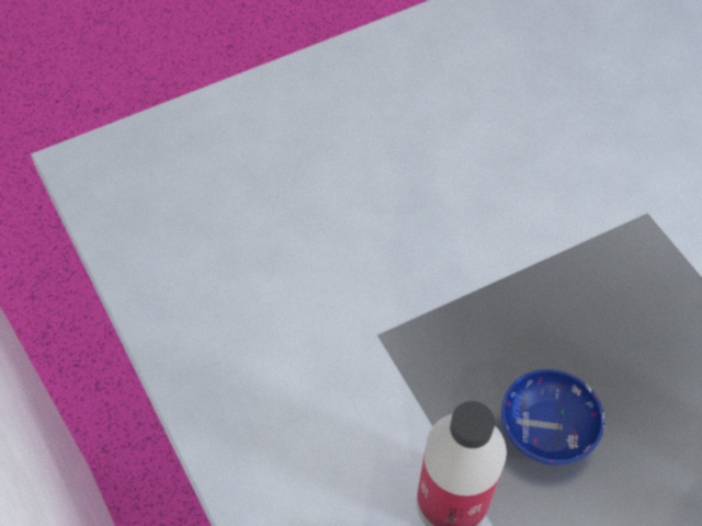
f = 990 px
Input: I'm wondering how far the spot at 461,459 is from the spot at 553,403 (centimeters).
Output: 19 cm.
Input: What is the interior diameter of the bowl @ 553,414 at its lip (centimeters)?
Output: 8 cm.
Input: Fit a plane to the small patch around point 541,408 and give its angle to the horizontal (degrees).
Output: 1 degree.
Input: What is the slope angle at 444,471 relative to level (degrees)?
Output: 64 degrees.
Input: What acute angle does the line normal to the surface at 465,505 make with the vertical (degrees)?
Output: 90 degrees.
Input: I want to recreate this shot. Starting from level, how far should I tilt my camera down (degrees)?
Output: 56 degrees.
